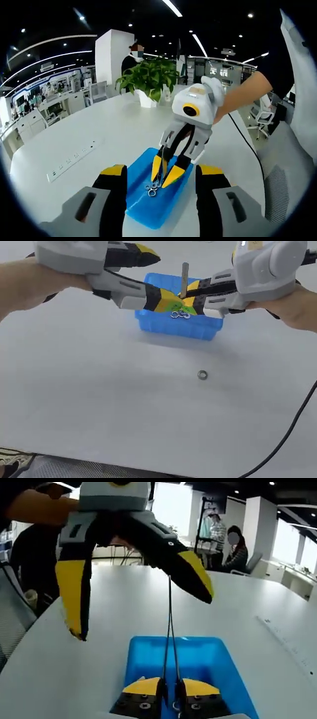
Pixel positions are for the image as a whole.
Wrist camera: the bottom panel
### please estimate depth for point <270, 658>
Maybe 0.2 m.

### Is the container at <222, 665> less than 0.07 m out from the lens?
No

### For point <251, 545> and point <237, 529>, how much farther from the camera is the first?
About 1.5 m.

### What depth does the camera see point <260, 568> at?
Maybe 3.0 m.

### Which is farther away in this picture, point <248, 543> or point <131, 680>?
Point <248, 543> sits farther back.

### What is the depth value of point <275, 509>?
2.6 m, roughly.

